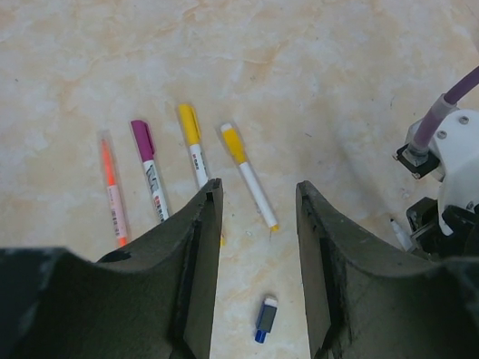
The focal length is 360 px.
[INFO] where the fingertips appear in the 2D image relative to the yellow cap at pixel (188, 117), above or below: below
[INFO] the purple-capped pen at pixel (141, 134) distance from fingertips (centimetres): 22
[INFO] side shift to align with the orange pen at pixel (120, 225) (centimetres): left 13
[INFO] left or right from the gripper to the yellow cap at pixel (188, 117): left
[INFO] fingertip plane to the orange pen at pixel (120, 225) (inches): 3
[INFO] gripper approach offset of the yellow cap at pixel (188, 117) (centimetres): 16
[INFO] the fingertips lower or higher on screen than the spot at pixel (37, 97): lower
